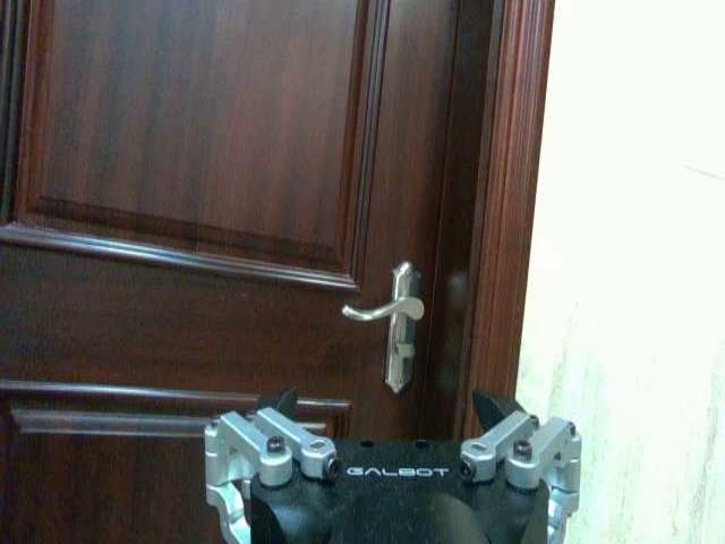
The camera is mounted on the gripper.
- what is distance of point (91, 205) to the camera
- 428mm.
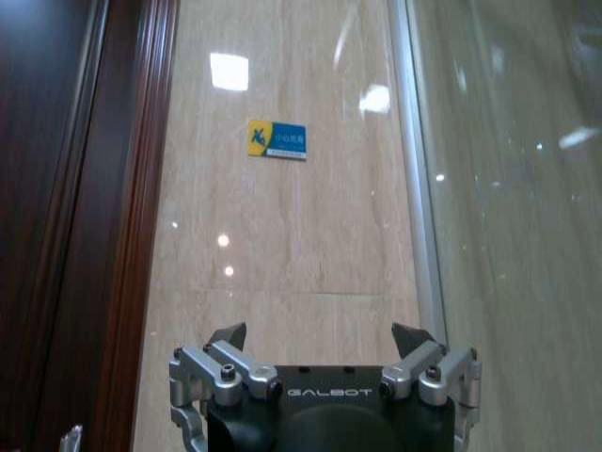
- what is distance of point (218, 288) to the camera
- 509mm.
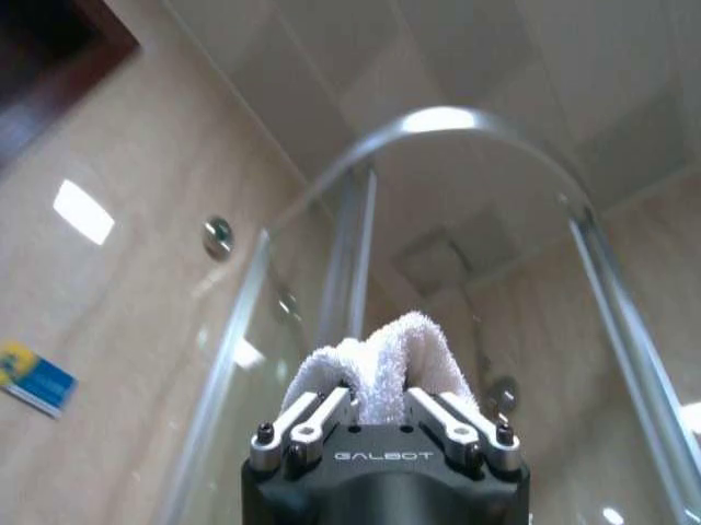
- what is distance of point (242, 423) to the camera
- 865mm.
